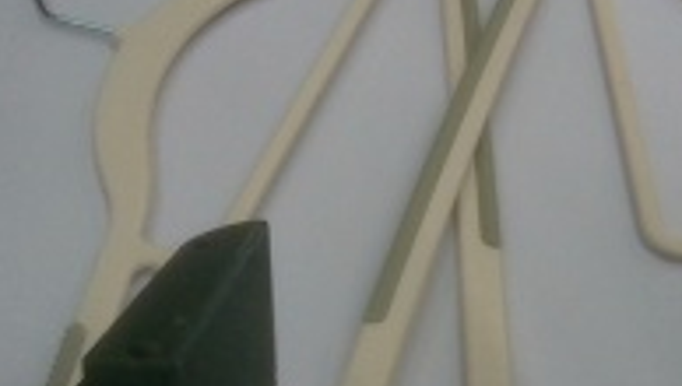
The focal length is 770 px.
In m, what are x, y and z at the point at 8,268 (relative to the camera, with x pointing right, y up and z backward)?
(-0.092, -0.022, -0.225)

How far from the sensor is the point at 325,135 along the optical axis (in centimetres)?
25.2

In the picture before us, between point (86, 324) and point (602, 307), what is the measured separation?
0.470ft

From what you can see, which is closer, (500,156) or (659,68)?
(500,156)

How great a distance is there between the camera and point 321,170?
243mm

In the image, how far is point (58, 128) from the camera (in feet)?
0.833

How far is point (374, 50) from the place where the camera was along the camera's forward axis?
10.77 inches

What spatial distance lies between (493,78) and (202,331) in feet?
0.666

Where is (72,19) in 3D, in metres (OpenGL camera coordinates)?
(-0.093, 0.061, -0.281)

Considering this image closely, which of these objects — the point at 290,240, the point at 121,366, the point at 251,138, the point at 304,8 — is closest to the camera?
the point at 121,366

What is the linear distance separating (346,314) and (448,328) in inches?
1.13

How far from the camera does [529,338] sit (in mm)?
208

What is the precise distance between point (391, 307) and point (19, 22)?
170 mm

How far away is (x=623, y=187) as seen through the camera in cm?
23.8

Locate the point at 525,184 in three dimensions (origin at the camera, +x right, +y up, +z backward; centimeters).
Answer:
(5.9, 0.3, -23.9)

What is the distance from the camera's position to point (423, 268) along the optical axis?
0.219 m

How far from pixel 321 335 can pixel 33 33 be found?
6.05 inches

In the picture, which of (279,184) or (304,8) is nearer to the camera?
(279,184)

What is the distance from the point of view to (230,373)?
0.082m

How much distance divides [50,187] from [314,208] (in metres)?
0.079

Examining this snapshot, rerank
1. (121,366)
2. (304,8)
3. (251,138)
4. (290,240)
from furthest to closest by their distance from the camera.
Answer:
(304,8) → (251,138) → (290,240) → (121,366)

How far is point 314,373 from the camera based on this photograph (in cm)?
20.4

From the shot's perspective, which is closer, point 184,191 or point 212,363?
point 212,363
